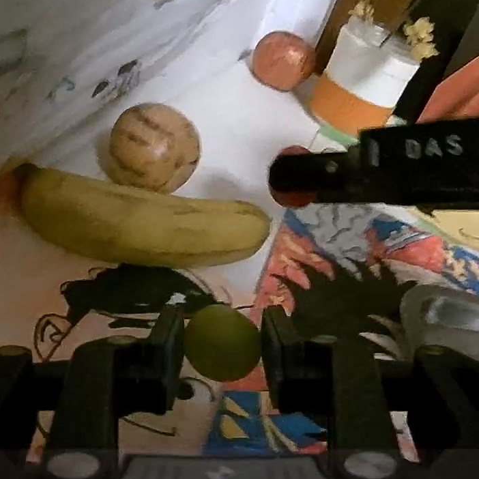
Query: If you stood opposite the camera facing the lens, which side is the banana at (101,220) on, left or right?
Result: right
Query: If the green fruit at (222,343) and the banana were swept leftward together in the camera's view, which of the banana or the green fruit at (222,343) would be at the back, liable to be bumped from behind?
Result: the green fruit
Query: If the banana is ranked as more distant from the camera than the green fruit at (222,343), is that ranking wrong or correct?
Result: correct
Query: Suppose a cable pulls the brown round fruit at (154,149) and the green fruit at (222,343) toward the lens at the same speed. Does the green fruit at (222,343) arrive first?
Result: yes
